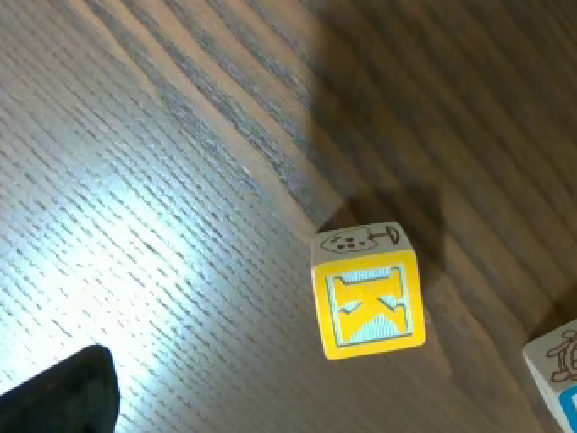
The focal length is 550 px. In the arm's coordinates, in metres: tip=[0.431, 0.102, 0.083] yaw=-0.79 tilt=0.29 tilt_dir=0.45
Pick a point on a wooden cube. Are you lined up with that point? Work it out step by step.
Wooden cube: pixel (366, 276)
Spot straight below the gripper: (325, 268)
Error right in the picture ≈ 0.011 m
Error up in the picture ≈ -0.003 m
Picture right, in the arm's axes = (cos(yaw), sin(yaw)) = (cos(-0.79), sin(-0.79)) = (0.704, -0.710)
Picture up, in the arm's axes = (-sin(yaw), cos(yaw)) = (0.710, 0.704)
Move = error right × picture right + error up × picture up = 0.011 × (0.704, -0.710) + (-0.003) × (0.710, 0.704) = (0.006, -0.010) m
New position = tip + move = (0.431, 0.102) + (0.006, -0.010) = (0.437, 0.092) m
Distance to move = √(0.006² + (-0.010)²) = 0.012 m
Lined up (within 0.02 m)? 0.012 < 0.02, so yes
